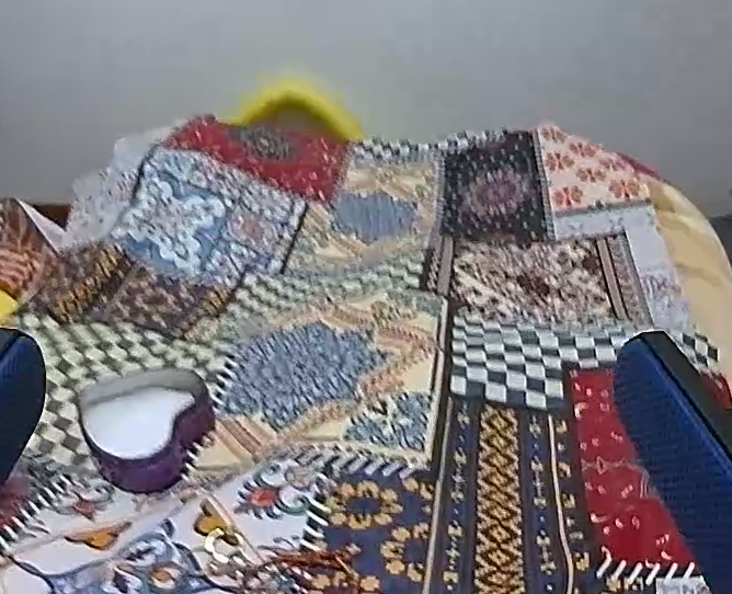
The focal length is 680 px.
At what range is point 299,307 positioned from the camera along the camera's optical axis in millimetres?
632

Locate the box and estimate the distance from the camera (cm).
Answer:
(148, 432), 45.5 cm

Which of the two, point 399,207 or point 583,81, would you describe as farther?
point 583,81

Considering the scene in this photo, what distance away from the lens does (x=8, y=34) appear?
5.082 feet

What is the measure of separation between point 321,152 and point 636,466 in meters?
0.720

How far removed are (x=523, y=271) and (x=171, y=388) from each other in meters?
0.391

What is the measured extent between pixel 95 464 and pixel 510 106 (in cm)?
138.6

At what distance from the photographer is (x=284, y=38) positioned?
1.533 metres

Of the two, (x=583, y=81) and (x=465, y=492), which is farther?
(x=583, y=81)

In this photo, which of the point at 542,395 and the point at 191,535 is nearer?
the point at 191,535

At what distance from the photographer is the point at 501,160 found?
36.63 inches

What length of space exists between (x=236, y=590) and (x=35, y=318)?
1.421ft

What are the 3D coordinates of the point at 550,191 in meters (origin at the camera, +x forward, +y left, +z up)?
(0.848, -0.240, 0.130)

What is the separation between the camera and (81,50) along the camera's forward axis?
1570 millimetres

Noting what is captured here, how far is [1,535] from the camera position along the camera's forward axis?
0.373 m

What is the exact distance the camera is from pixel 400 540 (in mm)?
350

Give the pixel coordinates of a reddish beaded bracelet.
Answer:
(305, 592)

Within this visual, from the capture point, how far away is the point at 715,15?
1418 mm

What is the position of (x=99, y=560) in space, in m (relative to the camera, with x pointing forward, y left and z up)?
(0.371, 0.156, -0.169)
